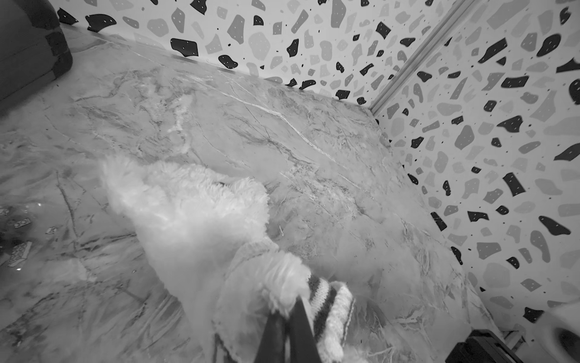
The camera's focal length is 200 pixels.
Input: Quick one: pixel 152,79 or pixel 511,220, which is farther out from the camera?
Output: Pixel 511,220.
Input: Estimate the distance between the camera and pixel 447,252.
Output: Approximately 53.2 cm.
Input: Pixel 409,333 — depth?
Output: Approximately 36.3 cm.
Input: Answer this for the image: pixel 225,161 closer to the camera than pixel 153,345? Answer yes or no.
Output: No.
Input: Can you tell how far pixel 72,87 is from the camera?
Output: Approximately 31.8 cm.
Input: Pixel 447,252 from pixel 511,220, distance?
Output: Approximately 16.9 cm.
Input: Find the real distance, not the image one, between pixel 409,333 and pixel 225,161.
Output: Approximately 43.7 cm.
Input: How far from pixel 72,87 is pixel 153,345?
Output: Approximately 37.3 cm.
